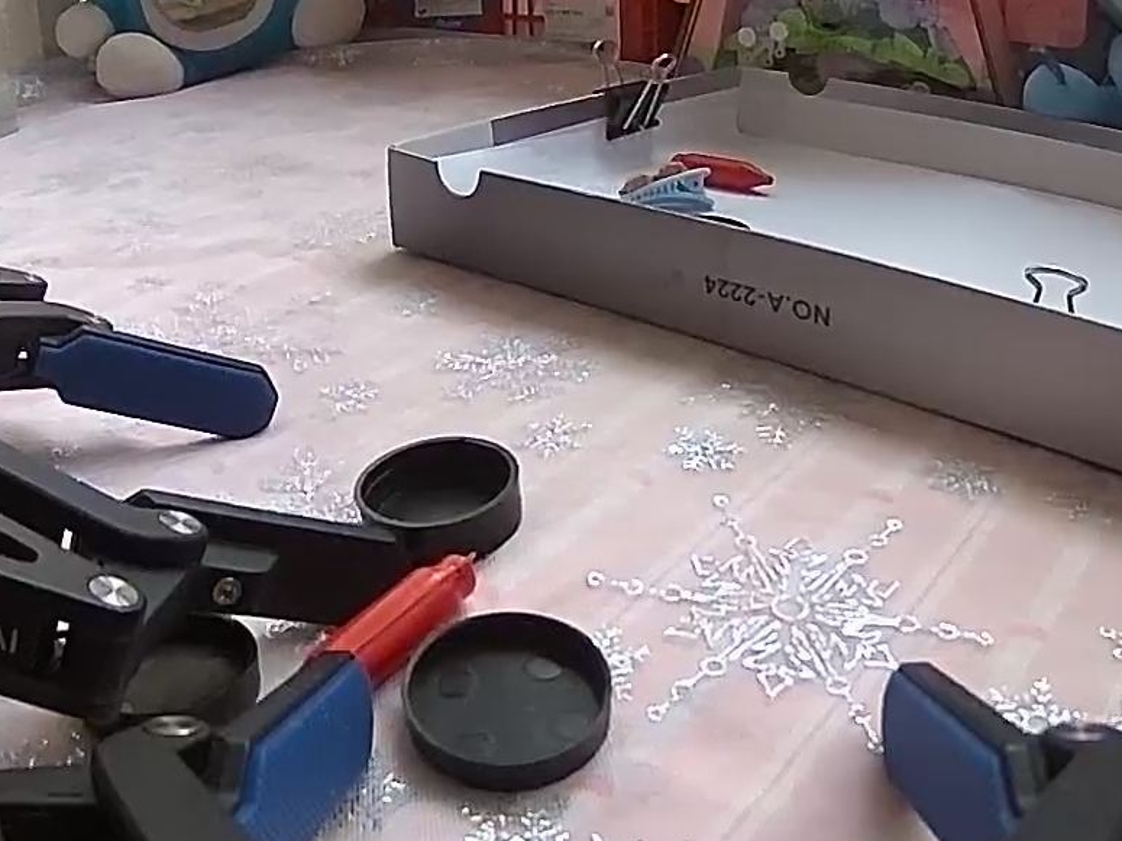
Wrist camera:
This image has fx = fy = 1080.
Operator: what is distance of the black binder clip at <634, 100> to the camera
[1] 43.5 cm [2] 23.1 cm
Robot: 1
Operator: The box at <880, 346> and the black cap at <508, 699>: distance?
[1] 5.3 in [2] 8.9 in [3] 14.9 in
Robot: 1
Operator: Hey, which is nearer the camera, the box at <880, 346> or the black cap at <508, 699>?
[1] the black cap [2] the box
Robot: 1
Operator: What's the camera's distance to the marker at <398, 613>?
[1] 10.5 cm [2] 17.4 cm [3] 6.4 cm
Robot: 2
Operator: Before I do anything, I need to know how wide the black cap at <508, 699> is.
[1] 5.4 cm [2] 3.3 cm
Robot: 2
